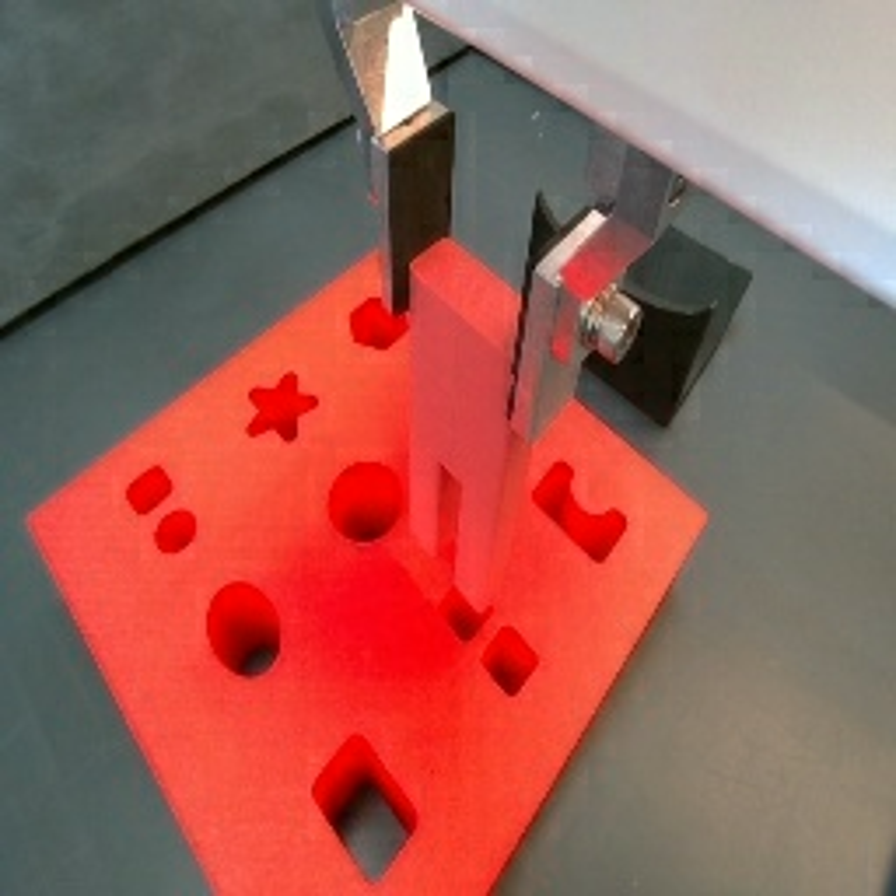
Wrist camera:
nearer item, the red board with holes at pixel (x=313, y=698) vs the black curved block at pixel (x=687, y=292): The red board with holes.
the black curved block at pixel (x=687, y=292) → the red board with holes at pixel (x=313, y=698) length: 0.333 m.
